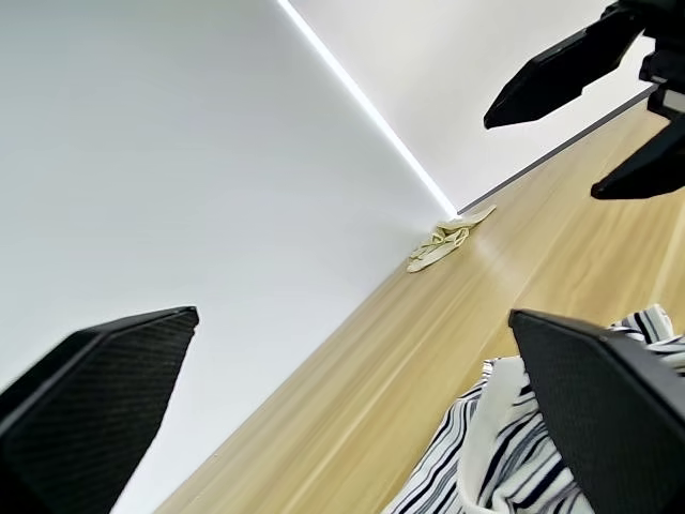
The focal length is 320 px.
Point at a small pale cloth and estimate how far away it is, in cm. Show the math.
Position in the image: (447, 236)
Endpoints: (410, 261), (492, 205)
Span in the image = √((492 − 410)² + (261 − 205)²) = 99 px
Real span ≈ 24.8 cm
Distance from the camera = focal length × real span / span in the image = 320 × 24.8 / 99 = 80.2 cm
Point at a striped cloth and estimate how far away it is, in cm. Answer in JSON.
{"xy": [490, 459], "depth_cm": 19.2}
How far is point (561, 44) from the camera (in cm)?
17.1
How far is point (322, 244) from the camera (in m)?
0.880
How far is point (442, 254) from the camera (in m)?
0.723
